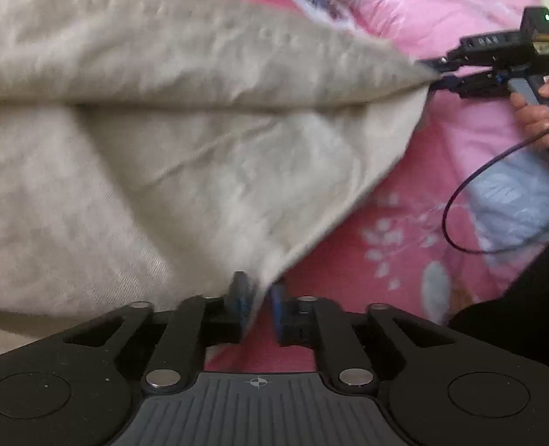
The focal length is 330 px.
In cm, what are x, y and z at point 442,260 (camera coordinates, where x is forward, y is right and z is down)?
(32.0, 18.2, 4.2)

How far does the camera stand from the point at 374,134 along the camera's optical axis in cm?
25.0

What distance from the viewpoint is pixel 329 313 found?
9.6cm

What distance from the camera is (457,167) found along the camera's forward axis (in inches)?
15.45

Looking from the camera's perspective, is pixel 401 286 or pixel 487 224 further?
pixel 487 224

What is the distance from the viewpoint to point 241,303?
0.364 ft

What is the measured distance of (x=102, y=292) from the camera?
0.410 feet

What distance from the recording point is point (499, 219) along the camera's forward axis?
1.175 feet

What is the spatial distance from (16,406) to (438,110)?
502mm

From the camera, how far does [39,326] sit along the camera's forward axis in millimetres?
110

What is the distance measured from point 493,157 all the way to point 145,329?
447mm

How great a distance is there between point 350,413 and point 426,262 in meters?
0.285

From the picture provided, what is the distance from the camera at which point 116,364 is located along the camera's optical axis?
0.063 meters

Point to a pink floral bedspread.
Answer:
(402, 247)

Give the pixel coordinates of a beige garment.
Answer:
(119,137)

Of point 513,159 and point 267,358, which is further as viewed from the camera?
point 513,159

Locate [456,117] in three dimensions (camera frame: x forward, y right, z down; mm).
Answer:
(389, 256, -143)

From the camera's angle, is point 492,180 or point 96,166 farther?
point 492,180

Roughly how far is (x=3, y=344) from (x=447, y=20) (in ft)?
1.903
